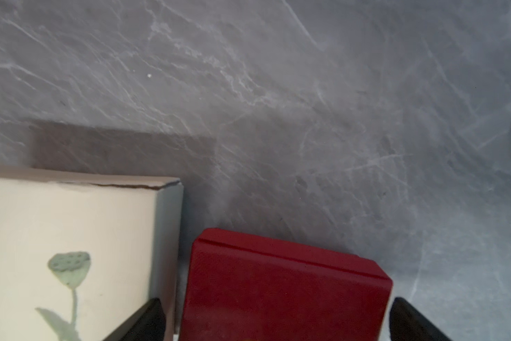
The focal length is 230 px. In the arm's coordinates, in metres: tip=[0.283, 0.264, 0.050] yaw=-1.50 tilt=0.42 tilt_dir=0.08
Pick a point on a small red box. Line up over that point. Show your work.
Small red box: at (281, 299)
Going straight down, the gripper lands at: (277, 311)
Offset right in the image: about 0.001 m
Offset up in the image: about 0.005 m
Image right, in the arm's axes = (cos(yaw), sin(yaw)) = (cos(-1.50), sin(-1.50)) = (0.071, -0.997)
Image up, in the arm's axes = (-sin(yaw), cos(yaw)) = (0.997, 0.071)
Move = offset right * image right + offset up * image up = 0.001 * (0.071, -0.997) + 0.005 * (0.997, 0.071) = (0.005, -0.001) m
New position = tip + move = (0.283, 0.264) + (0.005, -0.001) = (0.288, 0.263) m
Length of the move = sqrt(0.005^2 + (-0.001)^2) = 0.005 m
Lined up already (within 0.02 m)? 0.005 < 0.02, so yes
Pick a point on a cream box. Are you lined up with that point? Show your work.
Cream box: at (41, 263)
Going straight down, the gripper lands at: (277, 311)
Offset right in the image: about -0.093 m
Offset up in the image: about 0.018 m
Image right, in the arm's axes = (cos(yaw), sin(yaw)) = (cos(-1.50), sin(-1.50)) = (0.071, -0.997)
Image up, in the arm's axes = (-sin(yaw), cos(yaw)) = (0.997, 0.071)
Move = offset right * image right + offset up * image up = -0.093 * (0.071, -0.997) + 0.018 * (0.997, 0.071) = (0.011, 0.094) m
New position = tip + move = (0.283, 0.264) + (0.011, 0.094) = (0.294, 0.358) m
Length of the move = sqrt(0.011^2 + 0.094^2) = 0.095 m
Lined up (within 0.02 m)? 0.095 >= 0.02, so no
